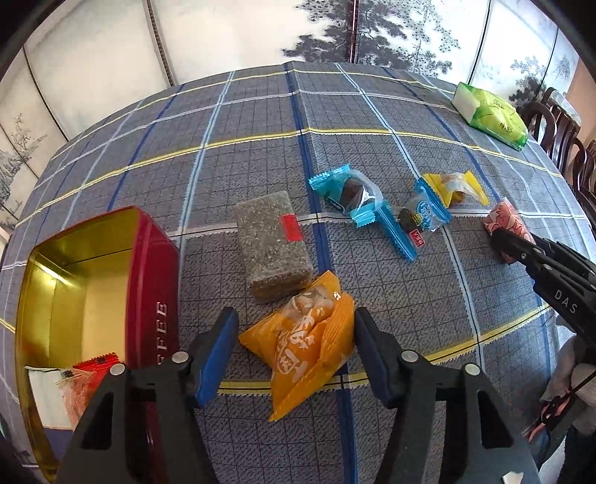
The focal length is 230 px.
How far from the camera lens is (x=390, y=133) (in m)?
0.214

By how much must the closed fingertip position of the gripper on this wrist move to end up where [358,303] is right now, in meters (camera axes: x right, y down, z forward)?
(0.038, -0.004, 0.004)

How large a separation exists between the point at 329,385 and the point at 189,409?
0.275 ft

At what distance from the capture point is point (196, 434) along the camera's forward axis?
45 millimetres

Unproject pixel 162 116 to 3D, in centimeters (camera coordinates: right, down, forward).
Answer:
(-20.9, -21.4, 26.5)

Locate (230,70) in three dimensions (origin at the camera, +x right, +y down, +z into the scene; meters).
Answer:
(-0.175, -0.486, 0.447)

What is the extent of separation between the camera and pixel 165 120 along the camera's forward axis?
0.841 ft

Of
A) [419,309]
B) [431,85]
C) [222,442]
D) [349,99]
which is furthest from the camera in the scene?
[431,85]

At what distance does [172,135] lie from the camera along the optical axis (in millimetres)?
231

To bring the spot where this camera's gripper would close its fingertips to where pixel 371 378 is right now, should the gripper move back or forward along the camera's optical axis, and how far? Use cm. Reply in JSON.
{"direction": "back", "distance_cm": 5.3}

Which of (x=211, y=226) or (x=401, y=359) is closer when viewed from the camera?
(x=401, y=359)

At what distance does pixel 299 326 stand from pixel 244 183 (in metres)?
0.131

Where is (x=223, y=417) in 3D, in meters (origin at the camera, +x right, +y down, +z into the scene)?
(-0.043, 0.097, 0.104)

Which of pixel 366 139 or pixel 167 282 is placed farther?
pixel 366 139

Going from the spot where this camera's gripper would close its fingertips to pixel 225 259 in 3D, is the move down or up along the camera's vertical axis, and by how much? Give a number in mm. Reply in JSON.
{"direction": "up", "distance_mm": 31}

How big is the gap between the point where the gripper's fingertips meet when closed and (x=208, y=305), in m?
0.057

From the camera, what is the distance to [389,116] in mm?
234

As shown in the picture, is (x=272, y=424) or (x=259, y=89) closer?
(x=272, y=424)

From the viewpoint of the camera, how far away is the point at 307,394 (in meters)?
0.087

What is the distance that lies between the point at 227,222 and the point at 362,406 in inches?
6.04

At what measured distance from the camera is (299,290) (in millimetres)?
135

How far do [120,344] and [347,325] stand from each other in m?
0.158

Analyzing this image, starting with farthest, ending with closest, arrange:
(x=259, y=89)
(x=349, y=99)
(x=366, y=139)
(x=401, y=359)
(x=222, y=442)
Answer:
1. (x=259, y=89)
2. (x=349, y=99)
3. (x=366, y=139)
4. (x=222, y=442)
5. (x=401, y=359)

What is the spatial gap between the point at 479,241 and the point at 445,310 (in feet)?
0.258

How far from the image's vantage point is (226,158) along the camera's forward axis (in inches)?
7.85

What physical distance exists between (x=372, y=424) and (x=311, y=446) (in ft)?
0.122

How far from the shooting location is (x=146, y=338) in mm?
92
